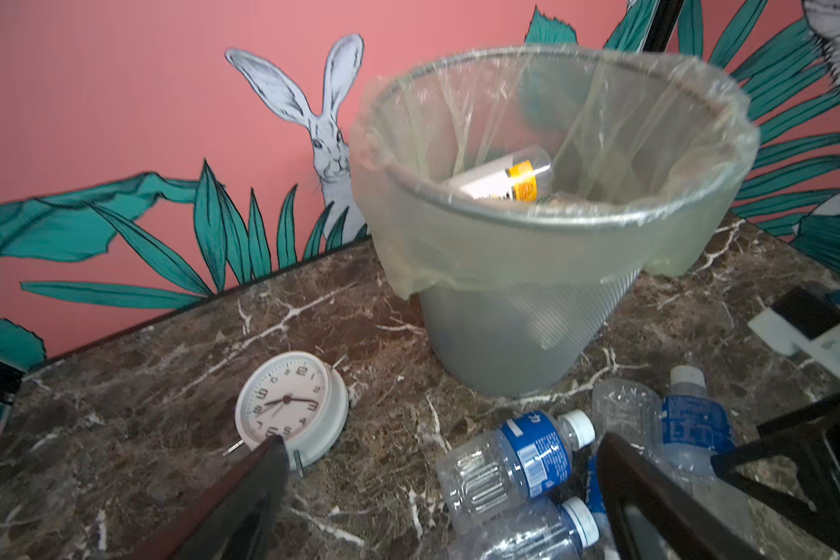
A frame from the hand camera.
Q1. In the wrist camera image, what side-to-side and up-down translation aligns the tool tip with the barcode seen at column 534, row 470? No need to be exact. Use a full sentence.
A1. For a straight-on approach to the barcode seen at column 534, row 470, shift the end effector 87 mm right and 191 mm down.

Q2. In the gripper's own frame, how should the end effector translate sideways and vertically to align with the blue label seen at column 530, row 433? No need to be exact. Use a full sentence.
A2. To center the blue label seen at column 530, row 433 on the tool axis, the gripper moves 89 mm right and 176 mm down.

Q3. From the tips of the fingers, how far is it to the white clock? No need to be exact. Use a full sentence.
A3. The white clock lies roughly 318 mm from the fingertips.

